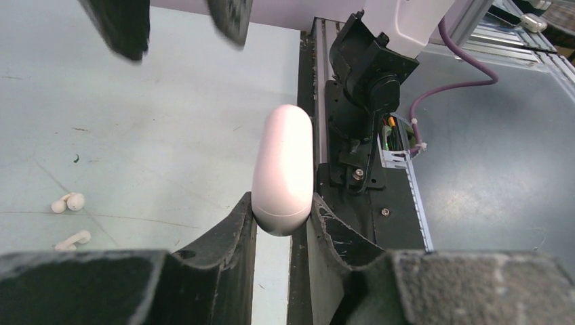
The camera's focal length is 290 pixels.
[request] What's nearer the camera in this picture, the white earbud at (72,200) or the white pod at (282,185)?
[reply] The white pod
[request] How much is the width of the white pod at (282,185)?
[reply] 24 mm
